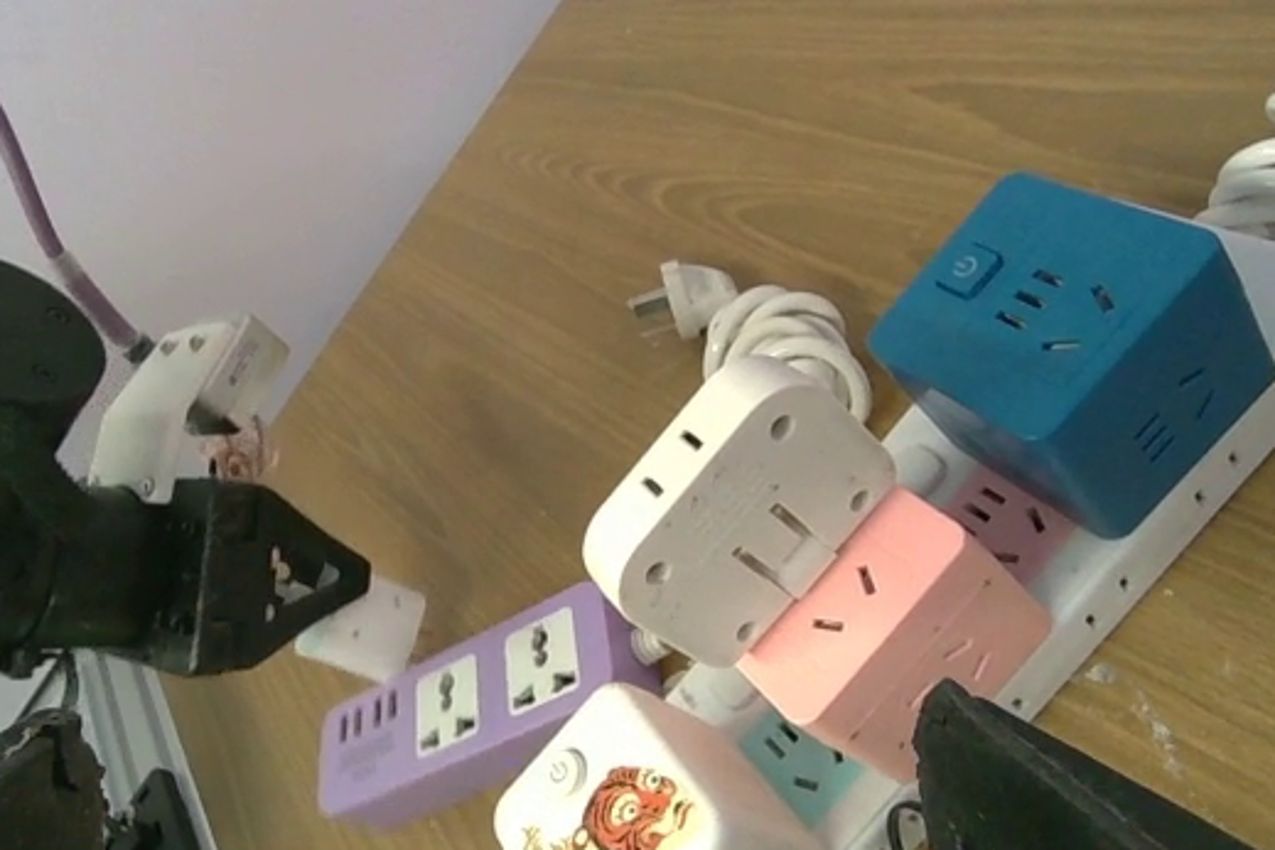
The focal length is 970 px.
Could you tell me the width of the white plug located at (762, 475) in centimeters? Digits only.
6.4
Depth estimate for the purple power strip located at (463, 721), please. Answer in centimeters. Digits only.
37.3
please estimate depth for the white plug located at (762, 475)
Answer in centimeters. Digits only.
20.3
